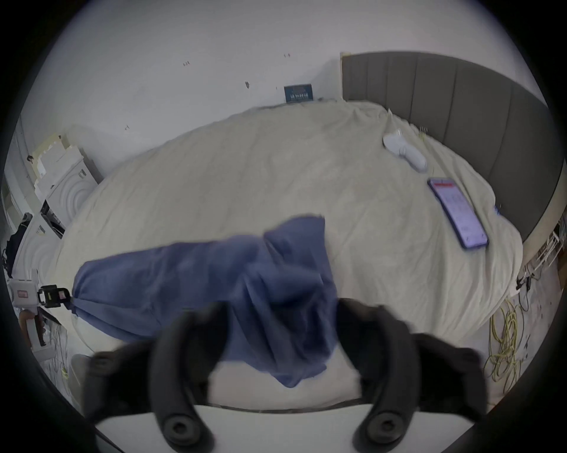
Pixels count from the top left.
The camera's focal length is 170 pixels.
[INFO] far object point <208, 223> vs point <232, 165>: Point <232, 165>
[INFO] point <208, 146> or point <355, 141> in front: Point <355, 141>
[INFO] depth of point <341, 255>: 7.9 inches
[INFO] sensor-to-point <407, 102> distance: 13.4 inches
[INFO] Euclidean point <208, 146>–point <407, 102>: 26.9 inches
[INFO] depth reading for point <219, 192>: 12.3 inches
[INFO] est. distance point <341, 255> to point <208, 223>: 8.5 inches
